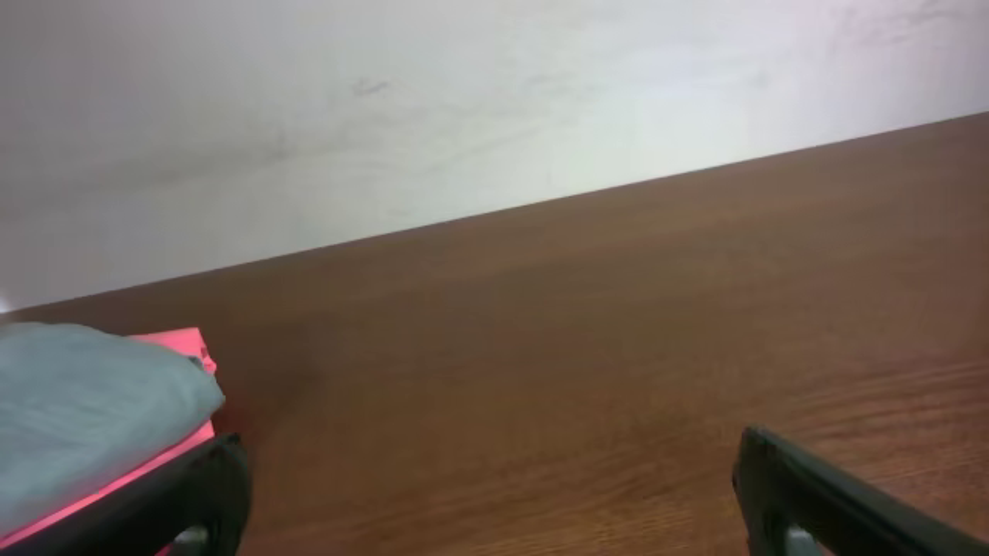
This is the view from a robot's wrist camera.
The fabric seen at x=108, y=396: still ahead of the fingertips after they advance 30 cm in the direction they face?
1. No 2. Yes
1

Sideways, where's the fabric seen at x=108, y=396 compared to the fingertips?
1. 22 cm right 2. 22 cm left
2

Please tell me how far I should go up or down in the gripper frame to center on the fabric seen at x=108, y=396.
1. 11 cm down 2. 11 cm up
1

